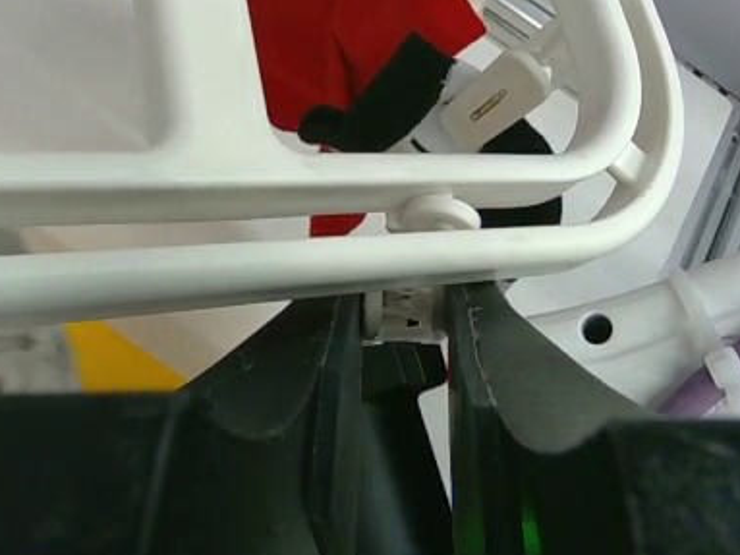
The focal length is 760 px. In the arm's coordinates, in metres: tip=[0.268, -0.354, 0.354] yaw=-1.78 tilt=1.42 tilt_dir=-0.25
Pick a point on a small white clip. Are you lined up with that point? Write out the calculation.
Small white clip: at (422, 304)
Going straight down, the gripper lands at: (405, 264)
Error right in the image ≈ -0.001 m
Error up in the image ≈ -0.014 m
Image right, in the arm's axes = (cos(yaw), sin(yaw)) = (cos(-1.78), sin(-1.78)) = (-0.208, -0.978)
Image up, in the arm's axes = (-sin(yaw), cos(yaw)) = (0.978, -0.208)
Move = error right × image right + error up × image up = -0.001 × (-0.208, -0.978) + (-0.014) × (0.978, -0.208) = (-0.013, 0.004) m
Goal = tip + move = (0.268, -0.354) + (-0.013, 0.004) = (0.255, -0.350) m
Length of the move = √((-0.013)² + 0.004²) = 0.014 m
Lined up (within 0.02 m)? 0.014 < 0.02, so yes
